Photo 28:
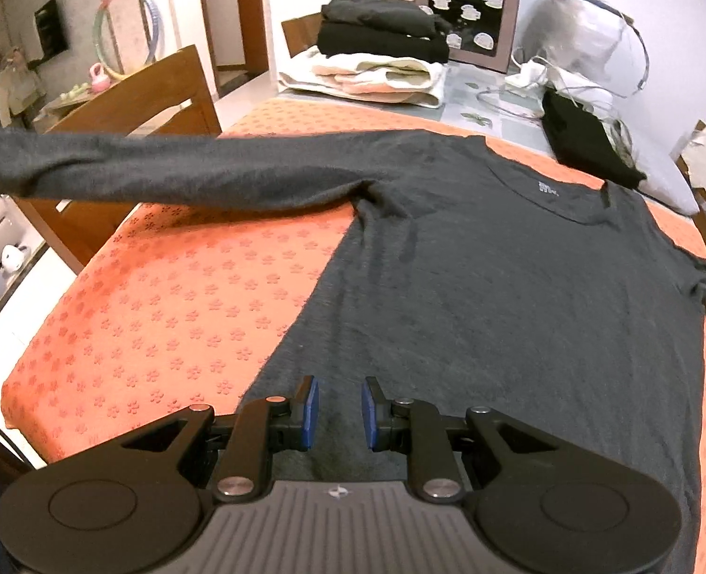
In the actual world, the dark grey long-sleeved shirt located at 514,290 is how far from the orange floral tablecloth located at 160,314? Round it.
12 inches
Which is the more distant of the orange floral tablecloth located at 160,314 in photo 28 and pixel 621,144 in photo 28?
Pixel 621,144 in photo 28, I'd say.
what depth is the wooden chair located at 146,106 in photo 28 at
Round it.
Estimated at 19 inches.
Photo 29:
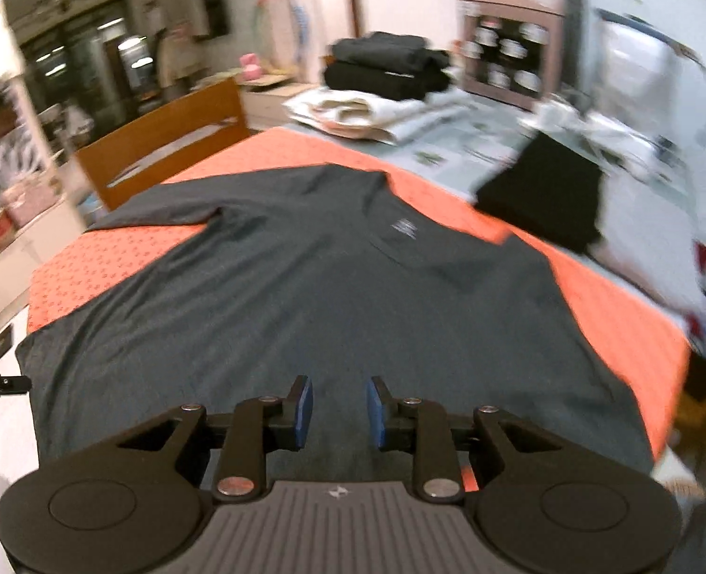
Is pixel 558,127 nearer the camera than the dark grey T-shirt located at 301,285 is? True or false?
False.
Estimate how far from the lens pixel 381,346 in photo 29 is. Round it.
Pixel 381,346 in photo 29 sits about 11 inches away.
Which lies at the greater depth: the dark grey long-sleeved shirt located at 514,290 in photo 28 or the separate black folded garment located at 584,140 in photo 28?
the separate black folded garment
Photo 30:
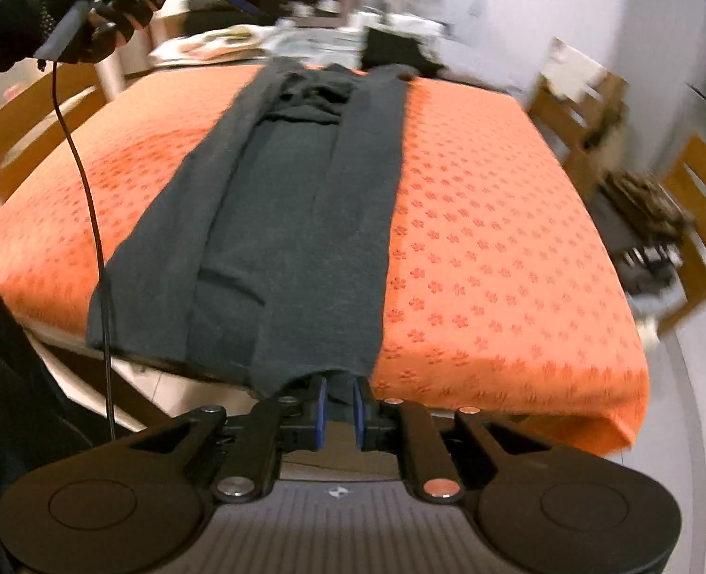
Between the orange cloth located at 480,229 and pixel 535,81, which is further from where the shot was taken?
pixel 535,81
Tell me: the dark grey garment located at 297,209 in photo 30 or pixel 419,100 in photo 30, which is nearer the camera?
Should be the dark grey garment located at 297,209 in photo 30.
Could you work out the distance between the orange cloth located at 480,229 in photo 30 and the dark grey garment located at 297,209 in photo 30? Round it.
Around 7 inches, point to point.
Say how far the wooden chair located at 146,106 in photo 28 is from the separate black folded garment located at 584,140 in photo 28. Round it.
Somewhere around 29 inches.
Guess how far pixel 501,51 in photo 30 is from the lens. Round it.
Pixel 501,51 in photo 30 sits about 42 inches away.
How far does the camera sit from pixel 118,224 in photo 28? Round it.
19 inches.
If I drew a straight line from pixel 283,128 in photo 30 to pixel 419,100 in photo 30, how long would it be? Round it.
Looks like 10 inches.
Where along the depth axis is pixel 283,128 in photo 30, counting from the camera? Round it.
The depth is 16 inches.
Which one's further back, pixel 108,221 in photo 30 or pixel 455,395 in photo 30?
Probably pixel 108,221 in photo 30.
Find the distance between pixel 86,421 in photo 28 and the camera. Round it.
8 inches, roughly.
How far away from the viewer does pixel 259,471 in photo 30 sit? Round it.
Depth: 2 inches.
